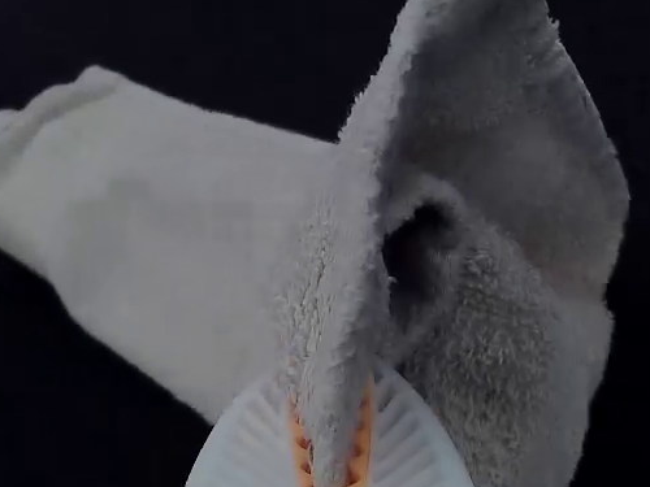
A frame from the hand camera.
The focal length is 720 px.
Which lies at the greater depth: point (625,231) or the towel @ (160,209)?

The towel @ (160,209)

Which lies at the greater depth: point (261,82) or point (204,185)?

Point (261,82)

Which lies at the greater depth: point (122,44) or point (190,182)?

Point (122,44)

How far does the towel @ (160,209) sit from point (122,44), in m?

About 0.160 metres

